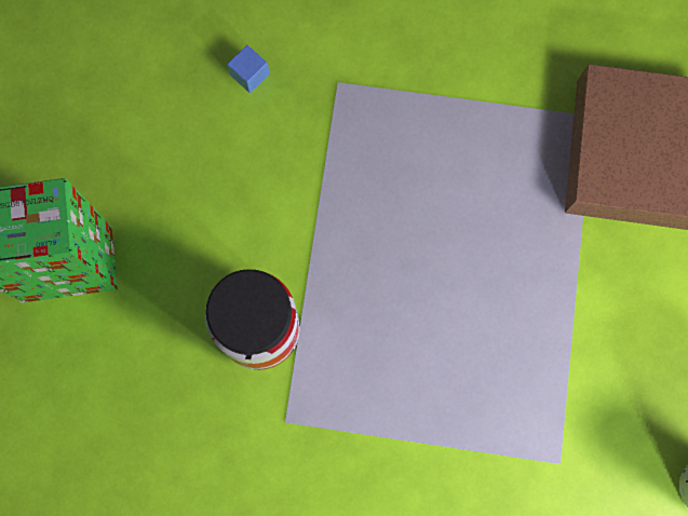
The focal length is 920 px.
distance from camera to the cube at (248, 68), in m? around 0.892 m
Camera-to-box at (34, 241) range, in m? around 0.718 m
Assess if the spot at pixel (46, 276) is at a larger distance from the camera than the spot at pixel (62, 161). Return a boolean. false
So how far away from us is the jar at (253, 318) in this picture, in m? around 0.750 m
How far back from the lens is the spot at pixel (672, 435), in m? around 0.850 m
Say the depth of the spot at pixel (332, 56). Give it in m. around 0.926 m
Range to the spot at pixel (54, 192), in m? around 0.727 m
